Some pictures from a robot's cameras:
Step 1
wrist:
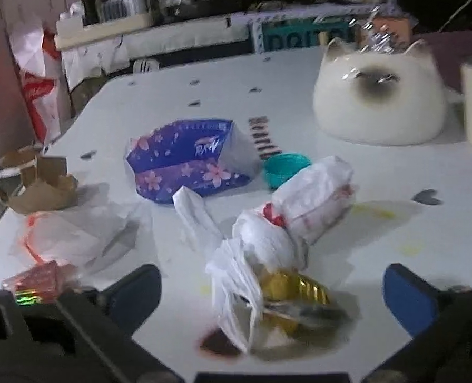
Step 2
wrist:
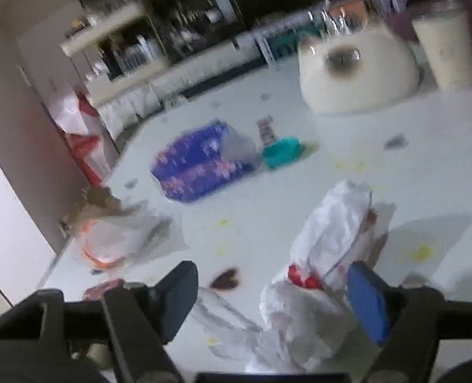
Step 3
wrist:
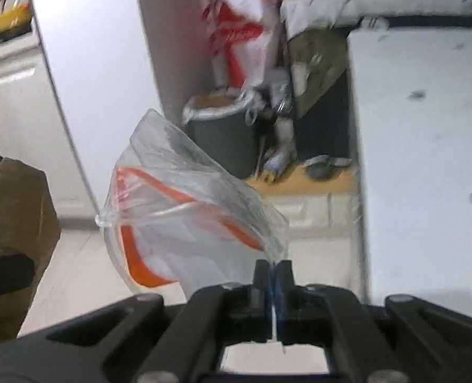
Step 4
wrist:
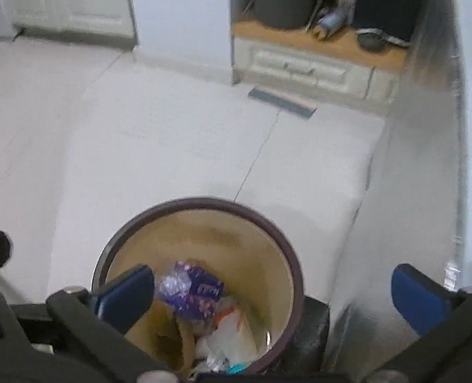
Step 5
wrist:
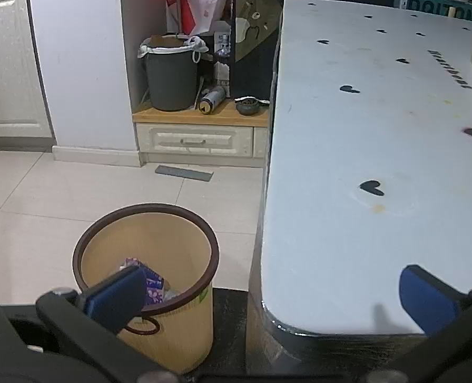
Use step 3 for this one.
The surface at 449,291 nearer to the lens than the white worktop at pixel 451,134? yes
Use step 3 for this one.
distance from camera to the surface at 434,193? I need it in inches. ~11.9 inches
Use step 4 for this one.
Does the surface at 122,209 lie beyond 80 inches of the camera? no
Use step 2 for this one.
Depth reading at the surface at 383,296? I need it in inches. ~3.7 inches
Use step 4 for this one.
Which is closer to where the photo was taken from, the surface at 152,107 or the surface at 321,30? the surface at 321,30
